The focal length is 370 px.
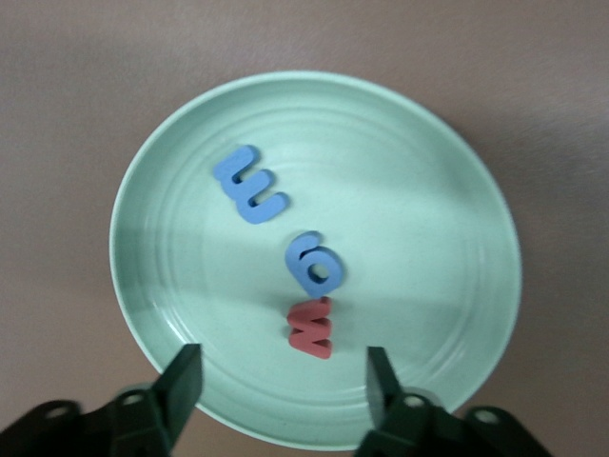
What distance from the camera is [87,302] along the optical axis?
0.239 m

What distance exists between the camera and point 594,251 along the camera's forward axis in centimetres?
17.8

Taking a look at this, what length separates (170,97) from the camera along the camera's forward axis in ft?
0.618

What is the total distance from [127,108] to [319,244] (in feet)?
0.409

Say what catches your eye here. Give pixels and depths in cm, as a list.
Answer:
- green plate [428, 171]: 17.0 cm

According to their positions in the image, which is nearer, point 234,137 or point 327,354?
point 234,137

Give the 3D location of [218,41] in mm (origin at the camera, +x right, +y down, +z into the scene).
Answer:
(-43, -92, 176)

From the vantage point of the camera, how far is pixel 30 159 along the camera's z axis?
212 millimetres

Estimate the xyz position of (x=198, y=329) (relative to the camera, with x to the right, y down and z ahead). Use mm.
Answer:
(-66, 59, 222)

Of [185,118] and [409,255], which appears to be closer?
[185,118]

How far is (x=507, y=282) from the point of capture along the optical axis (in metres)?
0.164

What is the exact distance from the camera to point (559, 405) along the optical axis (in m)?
0.207

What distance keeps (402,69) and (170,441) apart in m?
0.172

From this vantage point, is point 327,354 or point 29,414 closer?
point 29,414

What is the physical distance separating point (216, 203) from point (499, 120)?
0.474ft

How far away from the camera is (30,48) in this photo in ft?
0.629

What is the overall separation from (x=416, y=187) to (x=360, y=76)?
5.8cm

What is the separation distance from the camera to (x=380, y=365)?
0.137 meters
